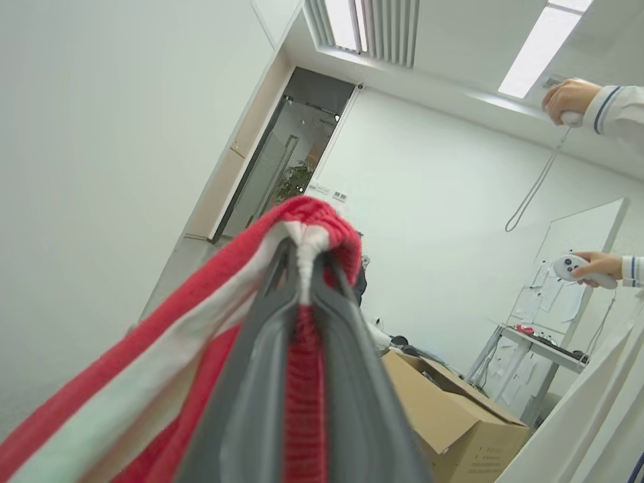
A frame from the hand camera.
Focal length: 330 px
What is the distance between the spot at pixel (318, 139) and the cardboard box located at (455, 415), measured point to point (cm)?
321.8 cm or so.
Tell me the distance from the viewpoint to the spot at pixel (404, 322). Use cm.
Close to 338.9 cm.
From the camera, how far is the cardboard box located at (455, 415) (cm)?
135.9 cm or so.
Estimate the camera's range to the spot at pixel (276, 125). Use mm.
Close to 3910 mm.
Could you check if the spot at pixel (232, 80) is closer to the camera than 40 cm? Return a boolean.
False
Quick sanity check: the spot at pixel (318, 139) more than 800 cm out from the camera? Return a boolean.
False
